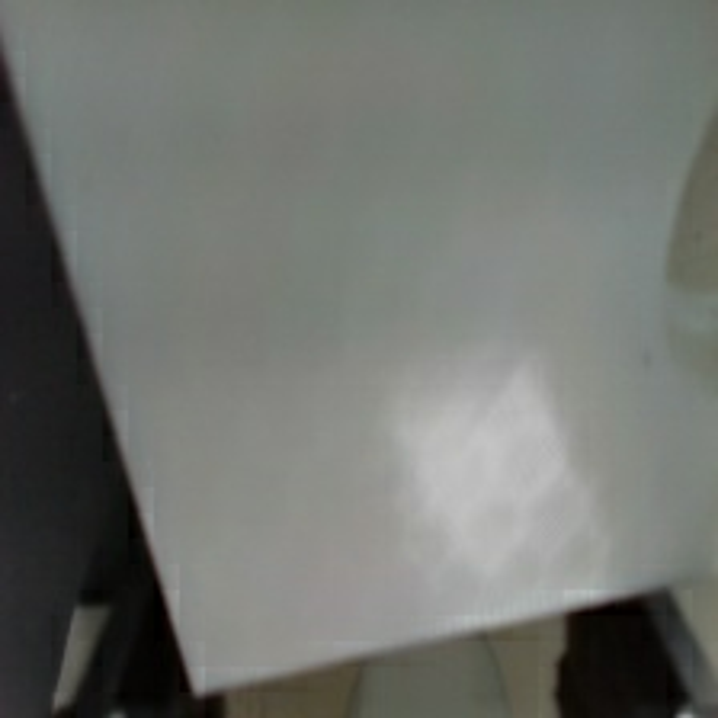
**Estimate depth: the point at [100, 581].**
The camera is 0.097 metres from the point at [100, 581].

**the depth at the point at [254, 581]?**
Roughly 0.052 metres.

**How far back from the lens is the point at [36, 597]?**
0.097 metres or so.

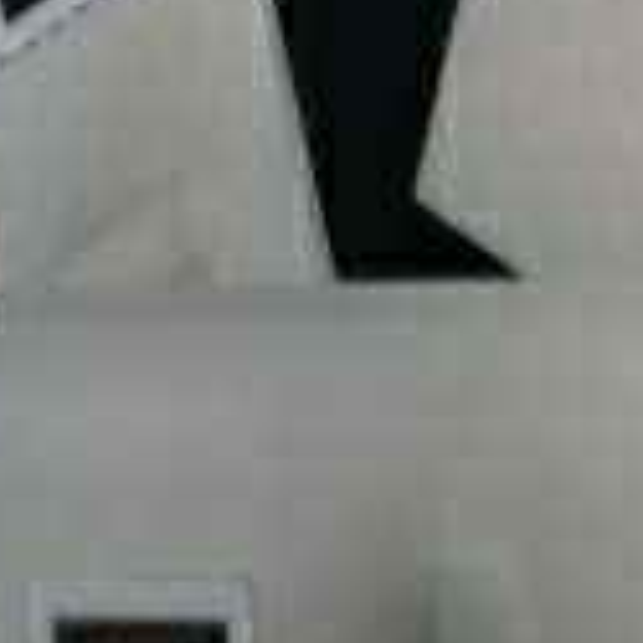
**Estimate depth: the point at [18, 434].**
The camera is 0.082 metres from the point at [18, 434].

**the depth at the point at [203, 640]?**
Roughly 0.081 metres.

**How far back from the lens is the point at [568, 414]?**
0.073 metres or so.

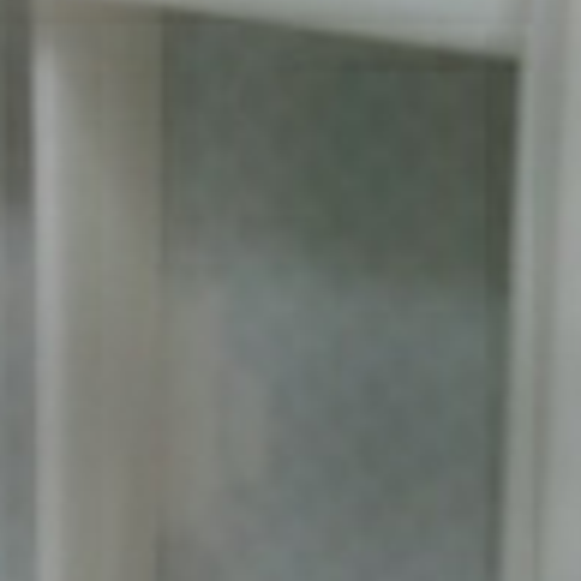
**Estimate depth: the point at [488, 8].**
The camera is 0.106 metres from the point at [488, 8].

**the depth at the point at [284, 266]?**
Roughly 0.164 metres.

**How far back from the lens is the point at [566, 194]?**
0.107 metres or so.

